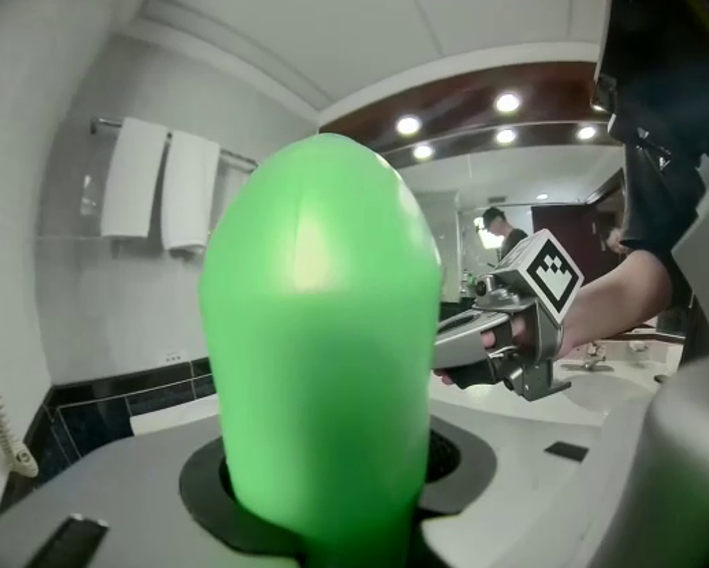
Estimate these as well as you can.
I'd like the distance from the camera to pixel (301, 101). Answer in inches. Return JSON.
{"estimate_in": 35.7}
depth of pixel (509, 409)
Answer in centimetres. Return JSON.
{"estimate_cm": 48.0}
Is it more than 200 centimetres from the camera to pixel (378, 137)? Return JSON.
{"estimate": false}
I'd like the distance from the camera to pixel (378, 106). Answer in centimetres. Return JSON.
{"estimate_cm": 88.8}
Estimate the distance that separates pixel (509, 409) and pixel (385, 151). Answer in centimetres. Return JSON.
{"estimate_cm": 140.2}
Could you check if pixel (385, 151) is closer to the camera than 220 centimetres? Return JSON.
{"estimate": true}
